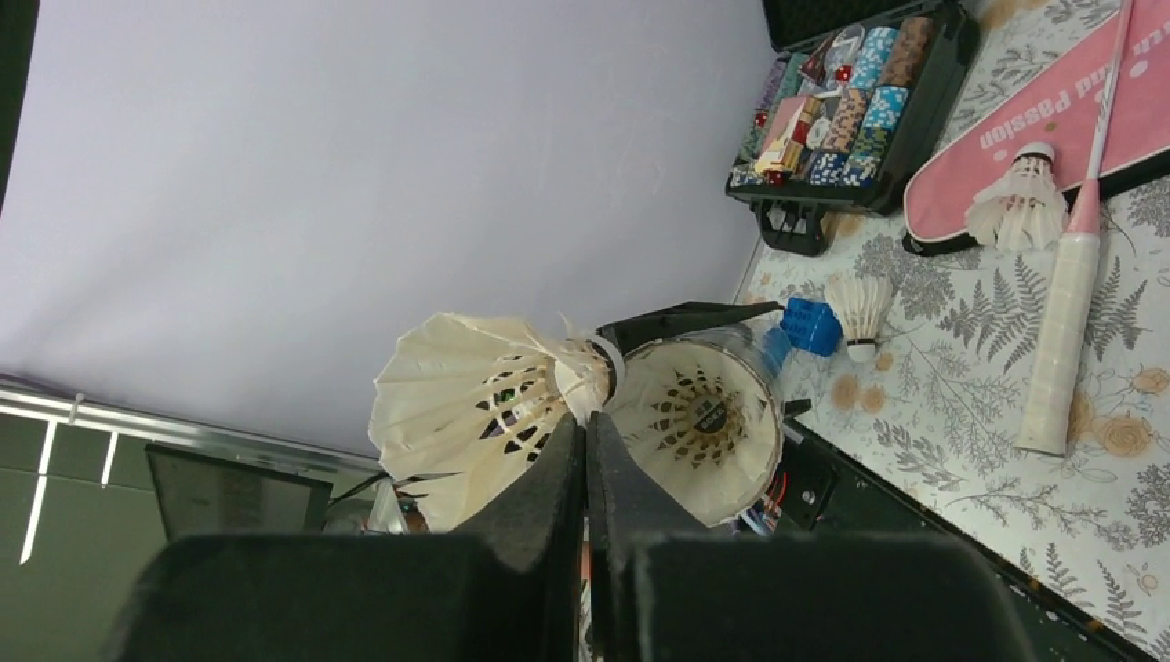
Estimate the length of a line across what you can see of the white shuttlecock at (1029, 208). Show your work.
Actual span ≈ 6.1 cm
Opposite edges: (999, 179), (1058, 236)
Span in pixels = √((1058 - 999)² + (236 - 179)²) = 82 px
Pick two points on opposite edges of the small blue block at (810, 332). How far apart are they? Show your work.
Actual span ≈ 5.4 cm
Opposite edges: (805, 349), (820, 303)
Span in pixels = √((820 - 805)² + (349 - 303)²) = 48 px
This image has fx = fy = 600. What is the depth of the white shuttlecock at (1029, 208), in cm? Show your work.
Depth = focal length × actual span / span in pixels = 600 × 6.1 / 82 = 44.6 cm
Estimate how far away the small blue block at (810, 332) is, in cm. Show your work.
Depth = focal length × actual span / span in pixels = 600 × 5.4 / 48 = 67.5 cm
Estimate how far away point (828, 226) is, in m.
0.730
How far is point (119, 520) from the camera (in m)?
2.118
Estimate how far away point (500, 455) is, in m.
0.181
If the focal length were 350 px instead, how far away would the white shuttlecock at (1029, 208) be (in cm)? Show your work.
Depth = focal length × actual span / span in pixels = 350 × 6.1 / 82 = 26.0 cm
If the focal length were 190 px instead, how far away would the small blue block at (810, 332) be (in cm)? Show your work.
Depth = focal length × actual span / span in pixels = 190 × 5.4 / 48 = 21.4 cm
